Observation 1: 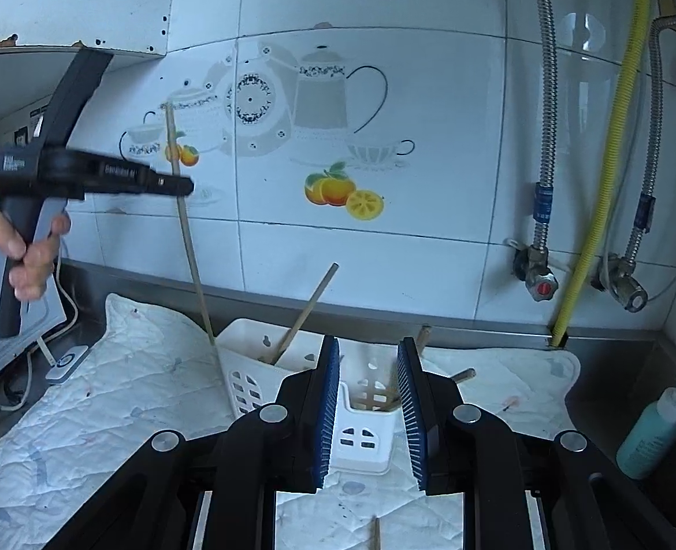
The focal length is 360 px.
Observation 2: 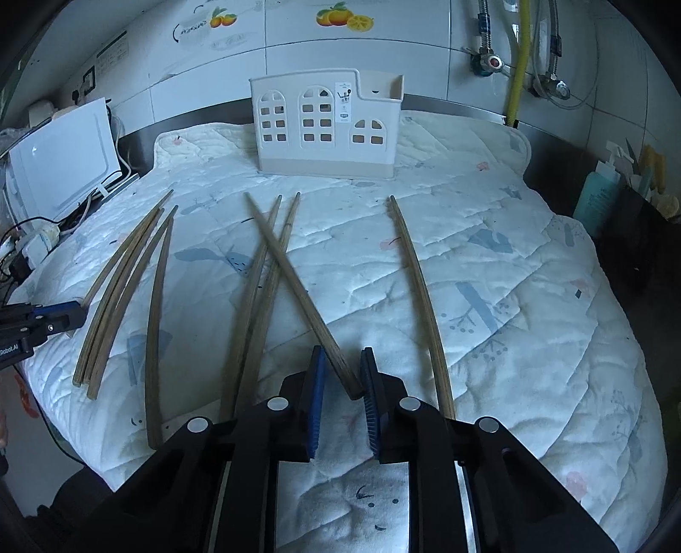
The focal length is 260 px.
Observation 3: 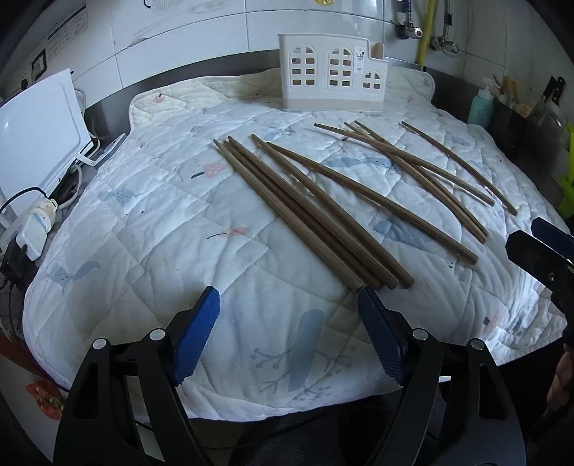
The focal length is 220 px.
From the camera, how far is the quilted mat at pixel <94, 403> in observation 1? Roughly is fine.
0.41 m.
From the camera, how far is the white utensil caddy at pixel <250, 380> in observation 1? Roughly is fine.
0.34 m.
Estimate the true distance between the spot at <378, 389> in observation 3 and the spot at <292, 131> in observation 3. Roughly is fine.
0.29 m.
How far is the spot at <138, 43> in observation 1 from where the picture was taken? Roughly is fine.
0.34 m.
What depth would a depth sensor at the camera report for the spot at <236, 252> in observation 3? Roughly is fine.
0.14 m.
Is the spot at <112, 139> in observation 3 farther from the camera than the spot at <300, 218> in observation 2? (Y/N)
Y.
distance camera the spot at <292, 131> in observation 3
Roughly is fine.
0.27 m.
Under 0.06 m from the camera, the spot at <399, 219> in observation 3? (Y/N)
N.
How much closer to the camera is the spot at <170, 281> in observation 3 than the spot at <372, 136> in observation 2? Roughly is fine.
0.14 m.
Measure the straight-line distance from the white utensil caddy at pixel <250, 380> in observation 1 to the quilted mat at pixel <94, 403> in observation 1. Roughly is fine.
0.29 m.
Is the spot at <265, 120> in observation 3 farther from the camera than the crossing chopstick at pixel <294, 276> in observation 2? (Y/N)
Y.
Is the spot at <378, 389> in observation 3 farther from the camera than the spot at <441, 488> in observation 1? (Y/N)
Y.
